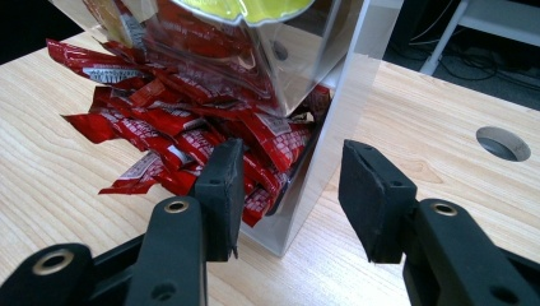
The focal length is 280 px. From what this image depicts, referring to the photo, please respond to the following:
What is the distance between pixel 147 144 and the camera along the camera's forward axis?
13.9cm

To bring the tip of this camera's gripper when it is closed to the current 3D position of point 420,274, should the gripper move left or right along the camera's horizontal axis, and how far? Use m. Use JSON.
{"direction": "right", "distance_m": 0.029}

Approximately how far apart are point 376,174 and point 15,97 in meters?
0.39

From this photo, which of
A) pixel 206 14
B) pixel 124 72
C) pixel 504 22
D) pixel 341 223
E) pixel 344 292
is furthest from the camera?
pixel 504 22

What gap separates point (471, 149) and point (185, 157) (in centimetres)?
28.4

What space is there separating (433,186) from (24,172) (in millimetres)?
361

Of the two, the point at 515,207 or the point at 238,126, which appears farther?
the point at 515,207

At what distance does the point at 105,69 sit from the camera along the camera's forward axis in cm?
14.6

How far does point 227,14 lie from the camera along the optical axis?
0.07 meters

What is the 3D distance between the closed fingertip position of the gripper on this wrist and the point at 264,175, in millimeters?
23

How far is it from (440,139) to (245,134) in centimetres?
24.2

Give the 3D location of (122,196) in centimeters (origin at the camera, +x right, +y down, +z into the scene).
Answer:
(-12.2, 3.7, 22.9)

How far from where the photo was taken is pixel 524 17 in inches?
51.40

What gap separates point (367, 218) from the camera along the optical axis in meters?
0.09

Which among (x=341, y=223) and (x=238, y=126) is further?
(x=341, y=223)

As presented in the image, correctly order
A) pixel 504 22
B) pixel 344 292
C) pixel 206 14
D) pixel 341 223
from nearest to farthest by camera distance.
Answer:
pixel 206 14 → pixel 344 292 → pixel 341 223 → pixel 504 22

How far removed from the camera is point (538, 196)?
243mm

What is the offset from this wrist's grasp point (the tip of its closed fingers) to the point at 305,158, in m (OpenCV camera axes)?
(0.010, -0.003, 0.032)

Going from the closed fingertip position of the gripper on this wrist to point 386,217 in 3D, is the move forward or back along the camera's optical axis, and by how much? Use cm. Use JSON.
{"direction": "back", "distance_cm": 3.5}

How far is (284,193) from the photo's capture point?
0.14m

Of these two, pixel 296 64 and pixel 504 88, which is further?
pixel 504 88

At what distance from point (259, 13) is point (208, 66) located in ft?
0.15

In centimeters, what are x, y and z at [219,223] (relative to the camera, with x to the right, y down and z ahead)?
(-1.4, 2.0, 7.7)

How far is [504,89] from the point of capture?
57.77 inches

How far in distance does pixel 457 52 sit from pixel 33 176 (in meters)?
2.11

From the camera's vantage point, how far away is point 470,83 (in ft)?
4.91

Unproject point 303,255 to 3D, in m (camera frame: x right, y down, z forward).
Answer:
(0.025, 0.075, 0.201)
